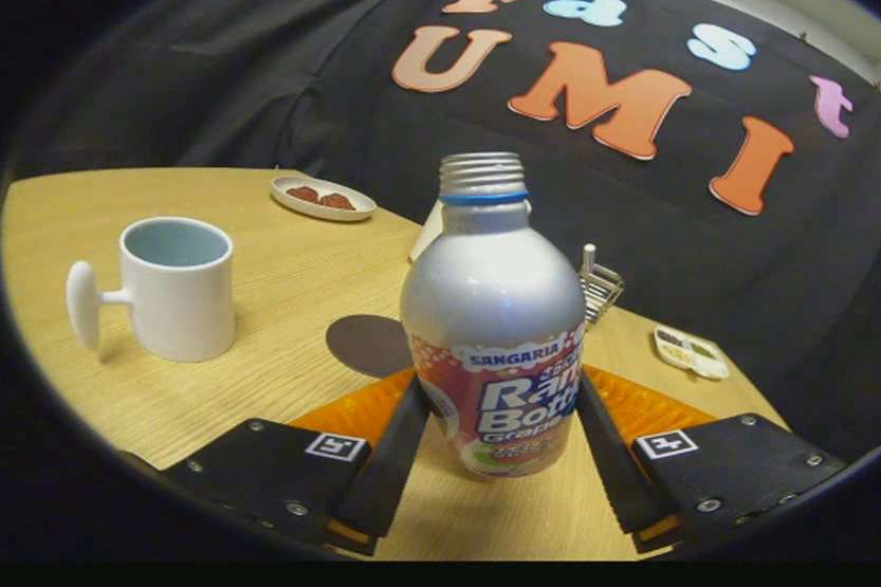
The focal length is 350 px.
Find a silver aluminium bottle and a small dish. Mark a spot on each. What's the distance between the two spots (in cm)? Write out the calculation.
Silver aluminium bottle: pixel (493, 301), depth ≈ 9.4 cm
Small dish: pixel (692, 352), depth ≈ 54.9 cm
Difference in the image plane ≈ 42.5 cm
Depth difference = 54.9 - 9.4 = 45.5 cm
Straight-line distance = √(difference in the image plane² + depth difference²) = √(42.5² + 45.5²) = 62.3 cm
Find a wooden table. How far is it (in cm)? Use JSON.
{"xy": [281, 270], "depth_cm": 32.5}
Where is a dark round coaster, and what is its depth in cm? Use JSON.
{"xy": [366, 344], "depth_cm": 27.8}
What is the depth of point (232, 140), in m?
0.68
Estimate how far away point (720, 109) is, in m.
0.64
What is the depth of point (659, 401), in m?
0.10
